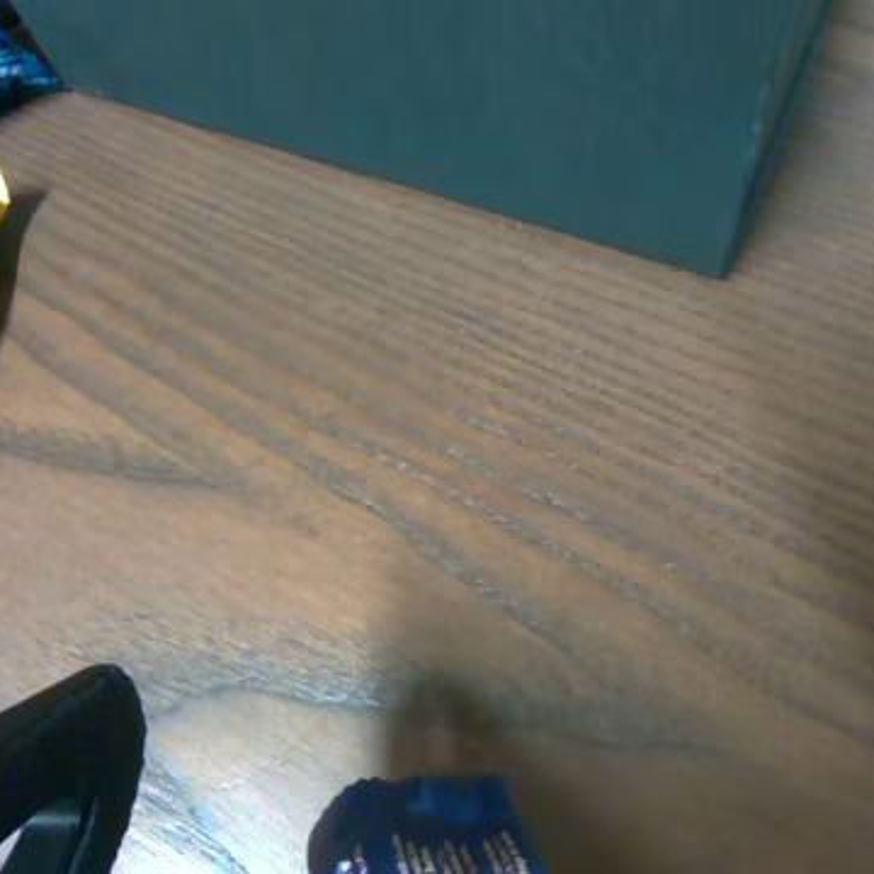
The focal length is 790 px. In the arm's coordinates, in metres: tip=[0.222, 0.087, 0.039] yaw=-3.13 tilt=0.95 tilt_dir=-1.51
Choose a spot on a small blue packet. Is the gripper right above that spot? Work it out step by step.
Small blue packet: pixel (428, 824)
Spot straight below the gripper: (534, 773)
Offset right in the picture ≈ -0.015 m
Offset up in the picture ≈ -0.010 m
Picture right, in the arm's axes = (cos(yaw), sin(yaw)) = (cos(-3.13), sin(-3.13)) = (-1.000, -0.012)
Picture up, in the arm's axes = (-sin(yaw), cos(yaw)) = (0.012, -1.000)
Move = offset right × picture right + offset up × picture up = -0.015 × (-1.000, -0.012) + (-0.010) × (0.012, -1.000) = (0.015, 0.010) m
Target = tip + move = (0.222, 0.087) + (0.015, 0.010) = (0.237, 0.097) m
Length of the move = √(0.015² + 0.010²) = 0.018 m
Lined up (within 0.02 m)? 0.018 < 0.02, so yes
